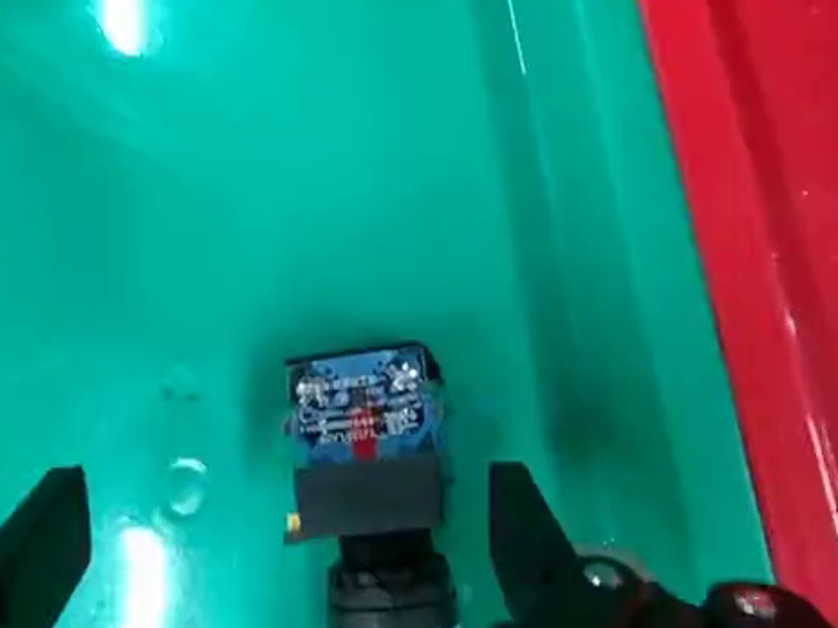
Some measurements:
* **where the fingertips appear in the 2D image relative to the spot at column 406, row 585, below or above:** above
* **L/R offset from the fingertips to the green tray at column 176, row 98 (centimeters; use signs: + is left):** +4.0
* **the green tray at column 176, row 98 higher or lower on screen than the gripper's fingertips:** higher
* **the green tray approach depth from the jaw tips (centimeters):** 7.0
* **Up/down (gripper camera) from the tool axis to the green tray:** up
